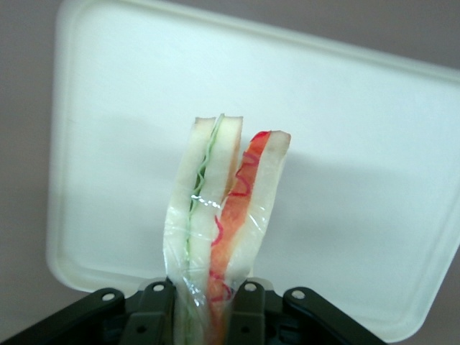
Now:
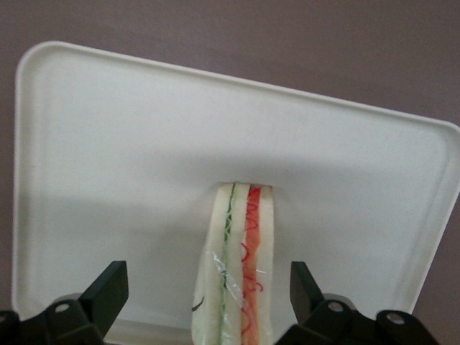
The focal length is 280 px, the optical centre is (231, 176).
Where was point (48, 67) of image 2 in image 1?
[100, 24]
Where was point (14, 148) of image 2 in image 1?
[62, 105]
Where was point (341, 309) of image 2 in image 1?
on the gripper
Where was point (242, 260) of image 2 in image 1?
moved
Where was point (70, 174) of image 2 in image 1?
[116, 132]
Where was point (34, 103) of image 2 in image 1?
[84, 60]
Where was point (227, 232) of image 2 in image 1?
moved
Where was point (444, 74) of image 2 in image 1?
out of view
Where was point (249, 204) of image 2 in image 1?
moved
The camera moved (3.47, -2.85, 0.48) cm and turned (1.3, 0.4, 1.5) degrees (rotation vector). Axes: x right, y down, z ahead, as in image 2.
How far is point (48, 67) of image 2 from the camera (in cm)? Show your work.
Match in image 1: (100, 24)
Lens distortion: small
Corrected for the turn = (100, 24) rotated by (-1.3, -0.4, -1.5) degrees = (95, 35)
Shift in x = 95 − 48 = 47 px
Pixels from centre = 95 − 231 = -136 px
Depth = (focal length × move right − pixels from centre × move ahead) ÷ shift = (280 × 3.47 − (-136) × 0.48) ÷ 47 = (971.6 − (-65.28)) ÷ 47 = 1036.88 ÷ 47 = 22.1 cm
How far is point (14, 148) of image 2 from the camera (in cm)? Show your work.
Match in image 1: (62, 105)
Lens distortion: small
Corrected for the turn = (62, 105) rotated by (-1.3, -0.4, -1.5) degrees = (59, 116)
Shift in x = 59 − 14 = 45 px
Pixels from centre = 59 − 231 = -172 px
Depth = (focal length × move right − pixels from centre × move ahead) ÷ shift = (280 × 3.47 − (-172) × 0.48) ÷ 45 = (971.6 − (-82.56)) ÷ 45 = 1054.16 ÷ 45 = 23.4 cm
